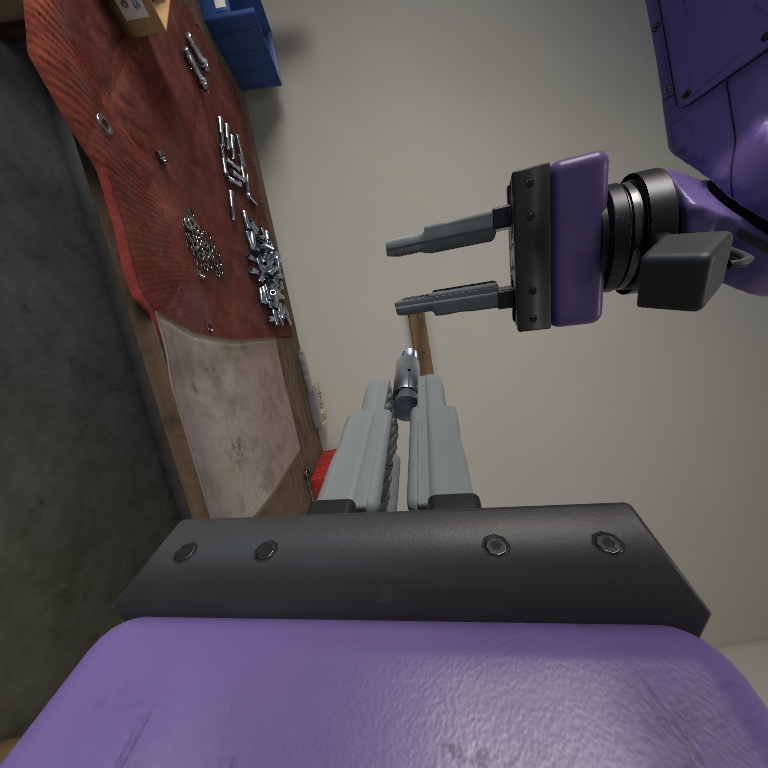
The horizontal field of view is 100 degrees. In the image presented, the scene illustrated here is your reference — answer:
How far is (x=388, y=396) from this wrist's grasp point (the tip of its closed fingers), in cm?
2.0

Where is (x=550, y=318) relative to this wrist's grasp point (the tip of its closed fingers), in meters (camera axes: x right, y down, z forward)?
(0.097, -0.052, 0.053)

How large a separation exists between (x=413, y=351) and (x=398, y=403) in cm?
6.4

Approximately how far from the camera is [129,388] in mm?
1125

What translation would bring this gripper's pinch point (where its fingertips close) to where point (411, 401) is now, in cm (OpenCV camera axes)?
(0.1, -0.1, -0.9)

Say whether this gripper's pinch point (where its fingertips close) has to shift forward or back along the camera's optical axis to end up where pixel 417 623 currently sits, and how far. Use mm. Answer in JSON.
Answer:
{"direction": "back", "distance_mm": 105}

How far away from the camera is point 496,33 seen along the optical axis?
3.379 feet

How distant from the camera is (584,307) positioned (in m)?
0.198

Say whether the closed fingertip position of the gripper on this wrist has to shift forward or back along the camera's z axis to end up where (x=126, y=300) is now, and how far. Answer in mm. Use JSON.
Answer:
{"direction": "forward", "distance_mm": 241}

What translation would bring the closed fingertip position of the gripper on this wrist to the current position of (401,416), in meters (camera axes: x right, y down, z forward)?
(-0.003, 0.006, -0.004)

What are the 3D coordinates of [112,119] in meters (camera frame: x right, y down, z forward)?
(-0.332, -0.324, 0.389)

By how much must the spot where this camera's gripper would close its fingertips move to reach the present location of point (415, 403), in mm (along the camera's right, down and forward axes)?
(3, 0, -8)

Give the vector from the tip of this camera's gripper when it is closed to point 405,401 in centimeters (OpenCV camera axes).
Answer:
(-0.2, -0.1, -0.8)

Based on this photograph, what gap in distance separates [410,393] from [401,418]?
1.3 centimetres

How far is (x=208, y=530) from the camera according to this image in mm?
69

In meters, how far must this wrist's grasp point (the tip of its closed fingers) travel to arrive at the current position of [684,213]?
0.176

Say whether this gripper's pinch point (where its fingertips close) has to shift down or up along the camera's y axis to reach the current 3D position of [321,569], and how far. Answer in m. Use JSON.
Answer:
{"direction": "down", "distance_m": 0.024}

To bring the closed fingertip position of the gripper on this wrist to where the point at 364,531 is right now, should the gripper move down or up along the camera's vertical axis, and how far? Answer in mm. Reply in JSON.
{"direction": "down", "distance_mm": 20}

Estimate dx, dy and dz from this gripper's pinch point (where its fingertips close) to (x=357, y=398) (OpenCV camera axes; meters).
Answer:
(-0.113, 0.047, 1.068)
